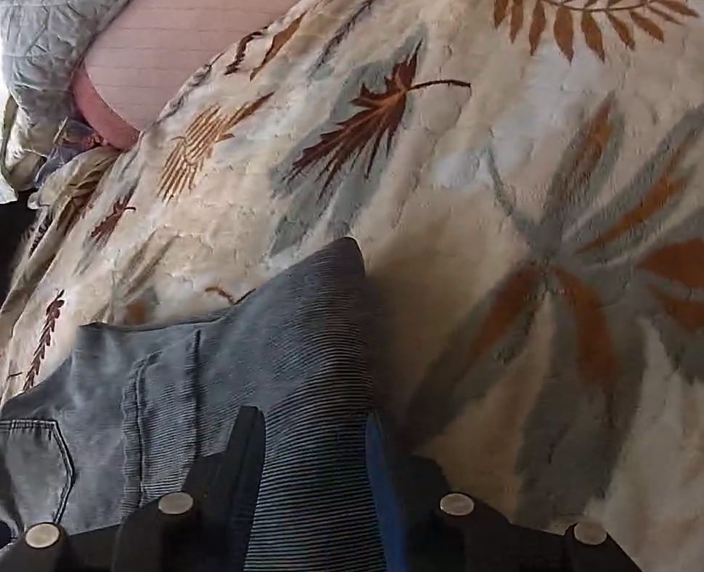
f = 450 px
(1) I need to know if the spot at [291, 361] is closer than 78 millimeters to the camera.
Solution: No
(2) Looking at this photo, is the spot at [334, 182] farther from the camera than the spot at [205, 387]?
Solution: Yes
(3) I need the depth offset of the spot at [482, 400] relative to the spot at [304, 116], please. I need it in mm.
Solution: -175
